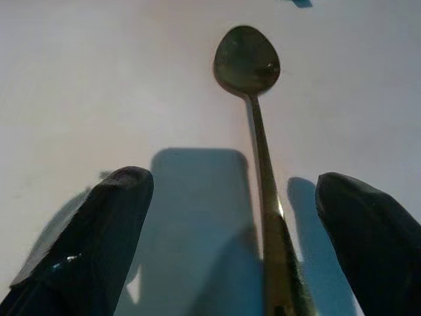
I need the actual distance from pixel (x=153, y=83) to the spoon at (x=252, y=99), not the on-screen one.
2.7 inches

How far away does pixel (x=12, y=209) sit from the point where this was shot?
5.3 inches

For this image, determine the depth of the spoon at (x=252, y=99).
6.5 inches

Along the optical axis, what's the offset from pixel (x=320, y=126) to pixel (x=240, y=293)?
-1.8 inches

